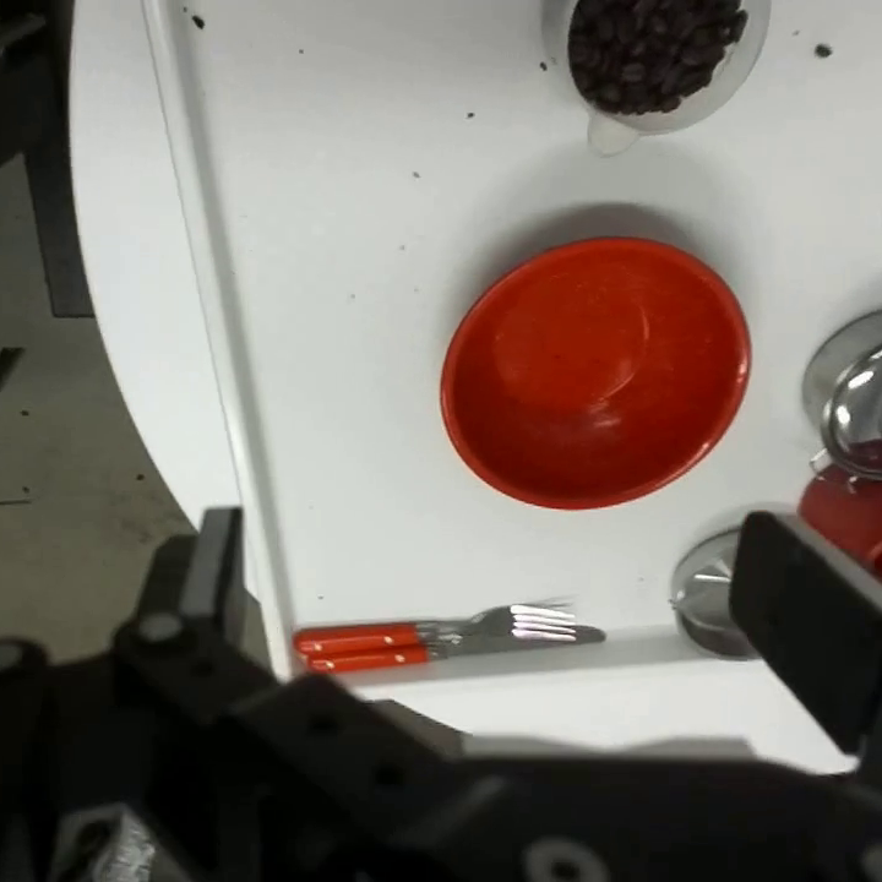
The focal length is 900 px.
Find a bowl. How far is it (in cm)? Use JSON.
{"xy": [595, 365], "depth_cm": 53.7}
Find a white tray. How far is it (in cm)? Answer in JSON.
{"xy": [390, 169], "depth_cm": 48.6}
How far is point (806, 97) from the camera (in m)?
0.467
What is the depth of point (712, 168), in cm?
48.4
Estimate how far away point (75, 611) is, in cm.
163.0
